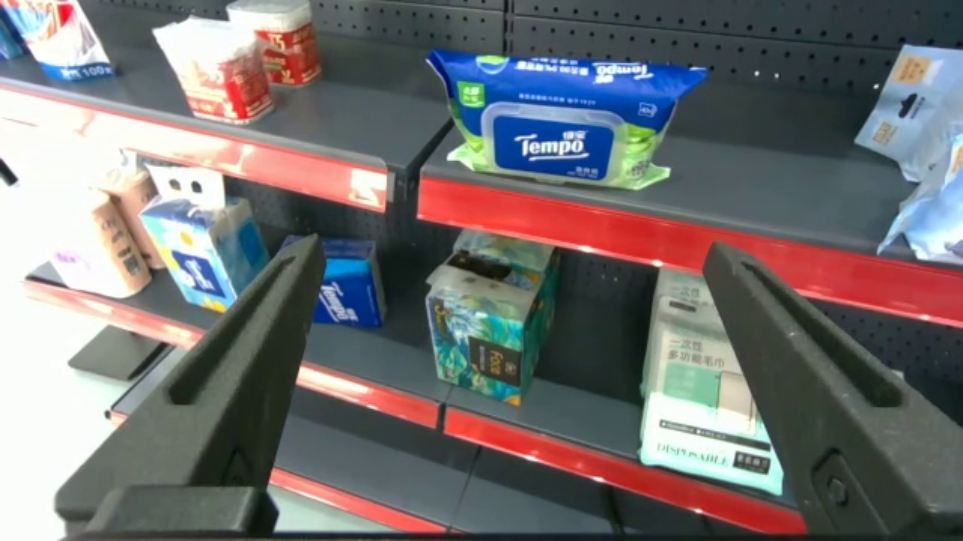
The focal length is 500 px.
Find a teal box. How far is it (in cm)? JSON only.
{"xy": [208, 241], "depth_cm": 68.3}
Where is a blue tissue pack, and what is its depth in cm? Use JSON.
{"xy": [352, 293], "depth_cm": 72.2}
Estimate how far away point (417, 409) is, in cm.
68.7
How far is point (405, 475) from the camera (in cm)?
93.5
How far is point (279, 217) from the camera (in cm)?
93.9
